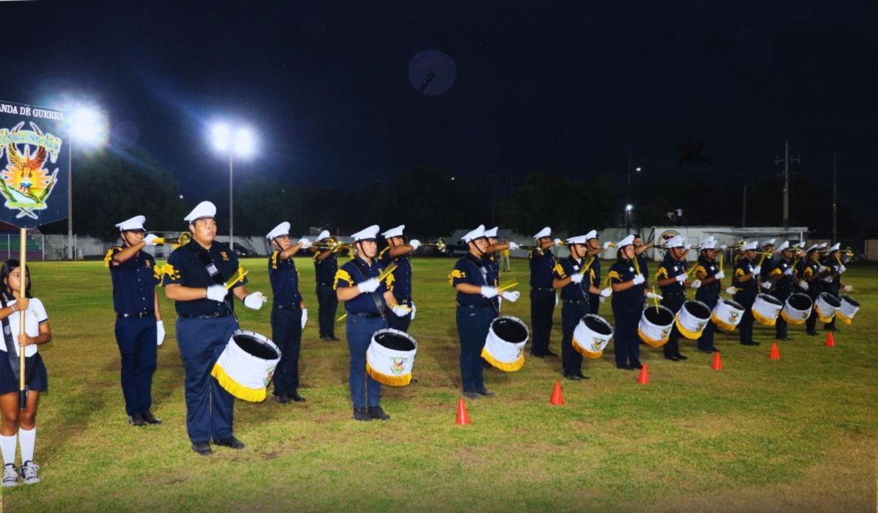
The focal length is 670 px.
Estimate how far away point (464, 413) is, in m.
7.418
